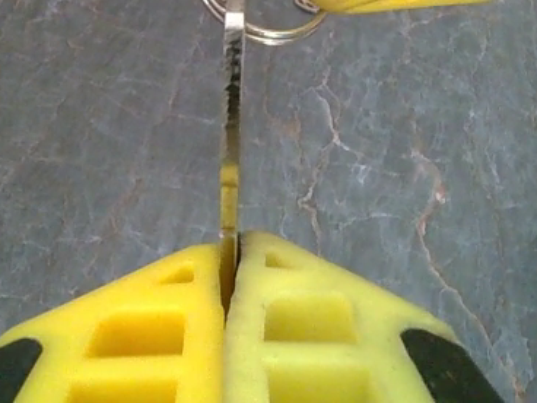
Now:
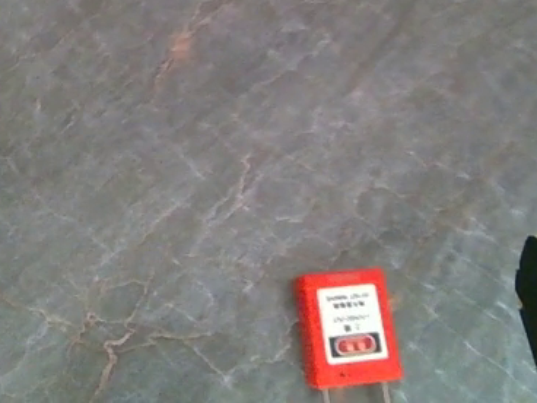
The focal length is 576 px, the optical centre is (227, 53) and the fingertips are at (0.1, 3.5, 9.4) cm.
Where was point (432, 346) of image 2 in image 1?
out of view
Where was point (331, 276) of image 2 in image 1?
out of view
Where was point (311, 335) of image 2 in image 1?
out of view
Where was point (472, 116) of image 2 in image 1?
[87, 171]
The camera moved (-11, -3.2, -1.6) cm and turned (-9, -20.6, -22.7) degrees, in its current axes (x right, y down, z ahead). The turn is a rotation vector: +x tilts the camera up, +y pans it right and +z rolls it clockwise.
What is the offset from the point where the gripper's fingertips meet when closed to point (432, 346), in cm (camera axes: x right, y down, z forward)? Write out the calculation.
Match in image 1: out of view, so can't triangulate
Estimated depth: about 26.7 cm
Right of the camera: about 9.6 cm
Down from the camera: about 13.7 cm
Offset = (right, down, depth) - fingertips = (9.6, 13.7, 26.7) - (0.1, 3.5, 9.4) = (9.5, 10.2, 17.3) cm
Between the fingers? no
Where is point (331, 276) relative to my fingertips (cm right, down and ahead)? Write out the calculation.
Match in image 1: out of view, so can't triangulate
Estimated depth: about 25.6 cm
Right of the camera = (x - centre x) * depth / focal length = (331 - 227) * 25.6 / 576 = 4.6 cm
Down from the camera = (y - centre y) * depth / focal length = (276 - 53) * 25.6 / 576 = 9.9 cm
Offset = (right, down, depth) - fingertips = (4.6, 9.9, 25.6) - (0.1, 3.5, 9.4) = (4.5, 6.4, 16.2) cm
Between the fingers? no
